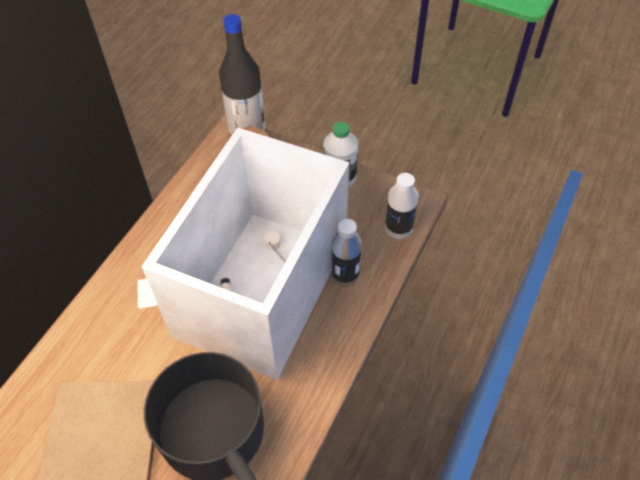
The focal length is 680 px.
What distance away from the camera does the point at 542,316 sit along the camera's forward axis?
2.11 metres

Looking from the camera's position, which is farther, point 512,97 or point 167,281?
point 512,97

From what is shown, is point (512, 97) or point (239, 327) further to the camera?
point (512, 97)

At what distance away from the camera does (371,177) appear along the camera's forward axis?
136.1 cm

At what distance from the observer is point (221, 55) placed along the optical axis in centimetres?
282.8

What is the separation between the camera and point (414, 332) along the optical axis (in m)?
2.08

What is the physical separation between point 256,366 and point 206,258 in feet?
0.67

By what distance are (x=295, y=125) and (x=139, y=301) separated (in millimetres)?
1512

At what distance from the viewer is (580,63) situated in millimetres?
2777

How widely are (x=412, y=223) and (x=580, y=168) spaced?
1445 mm

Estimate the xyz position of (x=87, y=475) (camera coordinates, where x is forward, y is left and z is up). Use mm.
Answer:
(1009, 344, -348)

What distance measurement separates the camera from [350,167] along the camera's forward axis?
1.30 metres

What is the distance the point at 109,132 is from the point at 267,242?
644mm

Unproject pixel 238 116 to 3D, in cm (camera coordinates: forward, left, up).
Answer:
(131.2, 15.7, 23.7)

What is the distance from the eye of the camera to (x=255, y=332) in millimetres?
998

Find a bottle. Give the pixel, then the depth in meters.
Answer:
(346, 254), 1.129 meters

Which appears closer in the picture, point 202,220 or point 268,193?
point 202,220

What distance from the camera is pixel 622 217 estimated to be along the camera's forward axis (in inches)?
91.57
